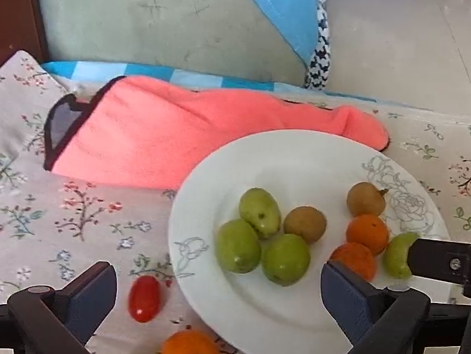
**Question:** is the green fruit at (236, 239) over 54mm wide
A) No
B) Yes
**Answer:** A

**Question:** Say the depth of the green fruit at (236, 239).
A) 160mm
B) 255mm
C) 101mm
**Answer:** B

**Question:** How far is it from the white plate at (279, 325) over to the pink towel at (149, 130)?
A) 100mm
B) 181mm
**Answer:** B

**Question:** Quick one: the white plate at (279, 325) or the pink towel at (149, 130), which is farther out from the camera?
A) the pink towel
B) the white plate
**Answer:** A

